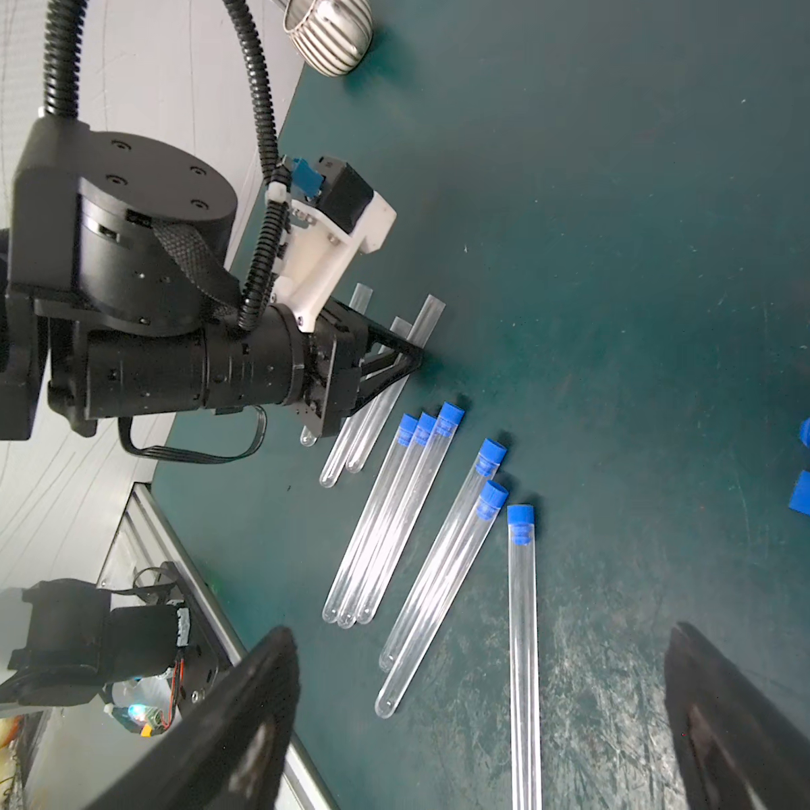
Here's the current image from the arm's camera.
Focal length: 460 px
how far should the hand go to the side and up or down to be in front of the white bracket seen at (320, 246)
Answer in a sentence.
Aligning the claw with the white bracket seen at (320, 246) in the gripper's own frame takes 3.4 inches left and 1.7 inches up.

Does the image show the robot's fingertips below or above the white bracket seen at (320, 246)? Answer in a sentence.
The robot's fingertips appear below the white bracket seen at (320, 246) in the image.

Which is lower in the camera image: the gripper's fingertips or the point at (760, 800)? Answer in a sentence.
The point at (760, 800) is lower in the camera image.

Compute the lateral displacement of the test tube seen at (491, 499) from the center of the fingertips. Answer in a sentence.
Lining my fingers up with the test tube seen at (491, 499) takes a sideways move of 0.4 inches right.

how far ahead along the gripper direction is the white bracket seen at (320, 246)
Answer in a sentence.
Projected onto the approach axis, the distance from the fingertips to the white bracket seen at (320, 246) comes to 7.8 inches.

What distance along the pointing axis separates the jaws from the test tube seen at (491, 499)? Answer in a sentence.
Counting only the direction the gripper points, the test tube seen at (491, 499) is ahead of the jaw tips by 6.3 inches.

